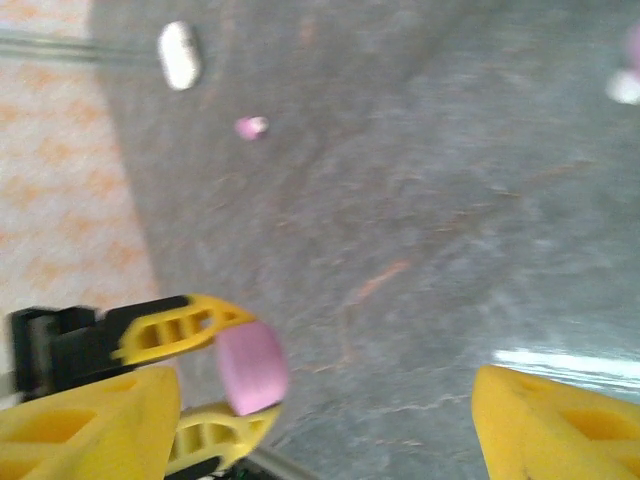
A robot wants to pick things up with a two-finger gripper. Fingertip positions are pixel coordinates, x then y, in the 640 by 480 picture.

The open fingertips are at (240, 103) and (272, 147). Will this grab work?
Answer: Yes

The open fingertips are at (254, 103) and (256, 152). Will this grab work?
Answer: Yes

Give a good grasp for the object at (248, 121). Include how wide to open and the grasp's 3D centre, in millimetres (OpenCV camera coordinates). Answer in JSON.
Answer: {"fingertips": [[253, 104], [257, 151]], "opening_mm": 38, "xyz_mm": [-58, -92, 330]}

